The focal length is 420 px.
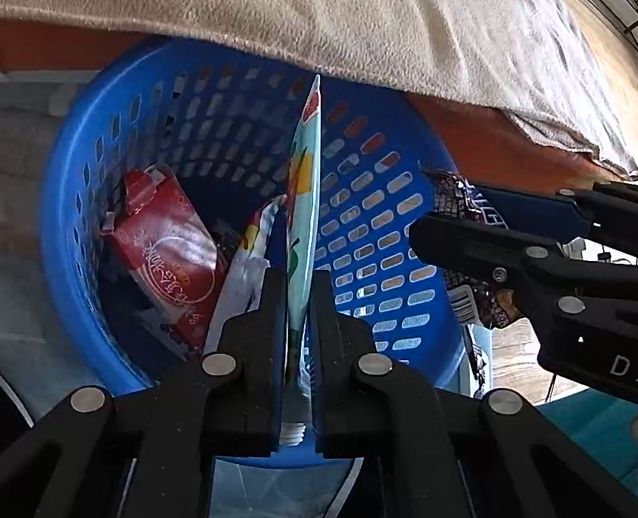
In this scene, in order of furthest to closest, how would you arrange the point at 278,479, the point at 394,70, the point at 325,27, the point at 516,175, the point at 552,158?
the point at 278,479, the point at 516,175, the point at 552,158, the point at 394,70, the point at 325,27

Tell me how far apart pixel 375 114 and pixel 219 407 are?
0.251 metres

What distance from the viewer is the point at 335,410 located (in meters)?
0.076

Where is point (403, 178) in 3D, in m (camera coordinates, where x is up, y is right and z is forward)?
(0.058, 0.062, 0.299)

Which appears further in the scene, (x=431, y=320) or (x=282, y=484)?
(x=282, y=484)

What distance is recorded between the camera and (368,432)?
7.2 centimetres

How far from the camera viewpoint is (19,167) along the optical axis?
0.349 meters

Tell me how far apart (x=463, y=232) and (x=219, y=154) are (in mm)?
274

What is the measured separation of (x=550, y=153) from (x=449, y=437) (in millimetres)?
297

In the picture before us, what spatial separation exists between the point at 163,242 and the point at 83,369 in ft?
0.532

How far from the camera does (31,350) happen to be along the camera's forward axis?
0.328 meters

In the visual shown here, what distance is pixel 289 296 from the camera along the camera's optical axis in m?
0.108

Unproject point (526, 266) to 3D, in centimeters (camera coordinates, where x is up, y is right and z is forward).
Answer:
(-0.4, 5.6, 10.6)

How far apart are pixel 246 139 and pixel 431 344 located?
0.220 metres

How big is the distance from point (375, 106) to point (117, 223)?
206mm

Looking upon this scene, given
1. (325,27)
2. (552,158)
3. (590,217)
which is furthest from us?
(552,158)

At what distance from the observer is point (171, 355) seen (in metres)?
0.350

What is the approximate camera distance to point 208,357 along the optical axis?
0.277 feet

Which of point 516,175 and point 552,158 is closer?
point 552,158

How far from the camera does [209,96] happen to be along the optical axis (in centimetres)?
27.0

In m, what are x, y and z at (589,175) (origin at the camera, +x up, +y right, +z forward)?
(0.064, 0.253, 0.329)

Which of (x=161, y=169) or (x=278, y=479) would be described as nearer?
(x=161, y=169)

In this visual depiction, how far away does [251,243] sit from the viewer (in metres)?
0.369
